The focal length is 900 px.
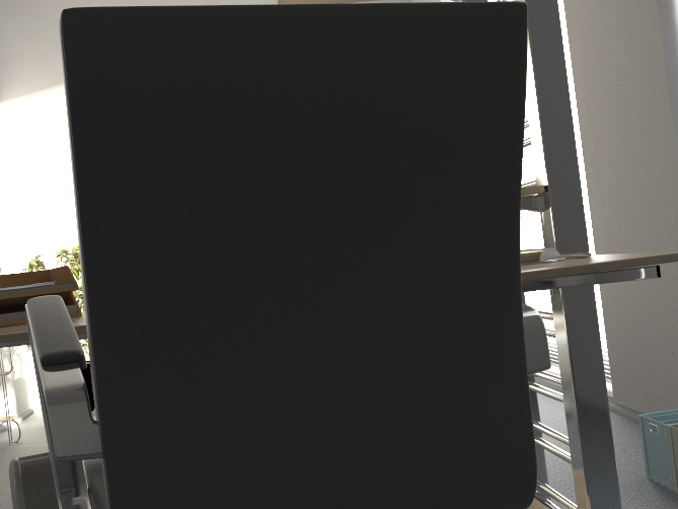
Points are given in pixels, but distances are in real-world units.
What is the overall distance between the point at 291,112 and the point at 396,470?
0.41 metres

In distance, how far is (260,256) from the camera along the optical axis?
0.92 m

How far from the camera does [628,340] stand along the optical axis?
3.61m

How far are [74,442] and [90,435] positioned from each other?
0.02 meters

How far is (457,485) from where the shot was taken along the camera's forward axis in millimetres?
1019

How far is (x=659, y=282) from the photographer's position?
129 inches

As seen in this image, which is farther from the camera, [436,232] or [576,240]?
[576,240]

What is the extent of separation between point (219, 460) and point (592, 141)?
10.2 ft

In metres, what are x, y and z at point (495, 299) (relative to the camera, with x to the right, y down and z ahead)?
(0.18, 0.05, 1.03)

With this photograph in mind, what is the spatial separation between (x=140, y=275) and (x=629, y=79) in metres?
2.82

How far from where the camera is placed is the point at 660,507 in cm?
246

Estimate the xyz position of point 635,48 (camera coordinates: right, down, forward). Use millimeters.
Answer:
(1076, -747, 3230)

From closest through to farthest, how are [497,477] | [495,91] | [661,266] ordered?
[495,91] < [497,477] < [661,266]

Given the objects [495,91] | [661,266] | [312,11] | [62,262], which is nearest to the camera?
[312,11]

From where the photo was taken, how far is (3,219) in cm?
601

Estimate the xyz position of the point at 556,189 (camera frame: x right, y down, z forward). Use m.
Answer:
(0.46, -0.14, 1.88)

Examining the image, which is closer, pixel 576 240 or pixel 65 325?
pixel 65 325

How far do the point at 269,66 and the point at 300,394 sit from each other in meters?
0.34

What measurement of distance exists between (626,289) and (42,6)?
464cm

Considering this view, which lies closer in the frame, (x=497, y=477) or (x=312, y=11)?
(x=312, y=11)

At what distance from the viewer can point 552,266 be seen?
1.52 metres

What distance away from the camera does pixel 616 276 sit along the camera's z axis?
151 cm

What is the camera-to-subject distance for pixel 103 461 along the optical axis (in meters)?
0.90
